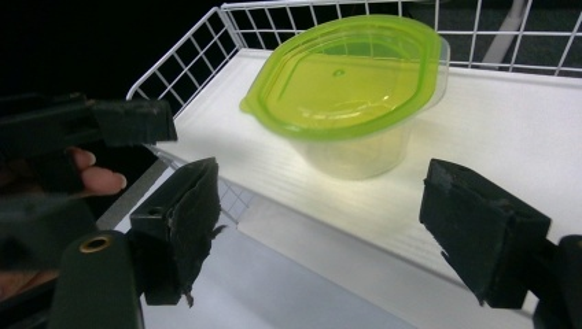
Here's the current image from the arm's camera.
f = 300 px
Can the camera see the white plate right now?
No.
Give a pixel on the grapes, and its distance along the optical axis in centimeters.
Not in this picture.
